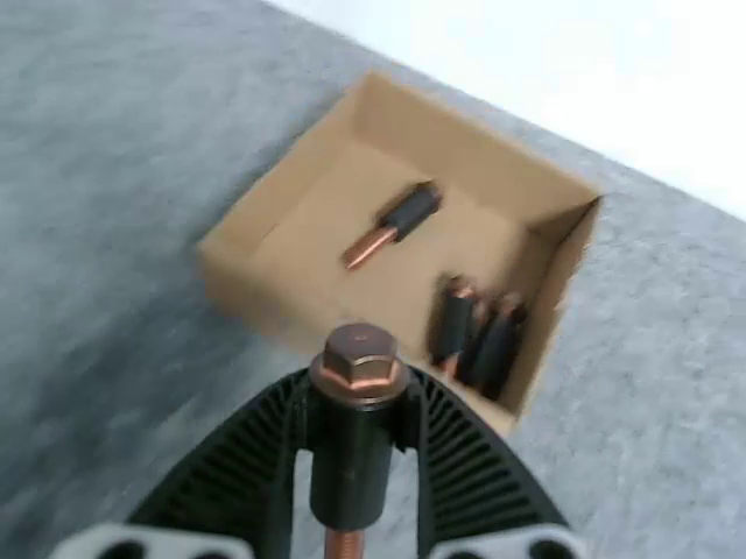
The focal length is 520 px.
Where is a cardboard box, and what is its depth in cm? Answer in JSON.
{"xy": [511, 227], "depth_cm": 33.3}
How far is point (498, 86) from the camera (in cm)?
37.3
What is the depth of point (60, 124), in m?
0.312
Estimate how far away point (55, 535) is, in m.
0.207
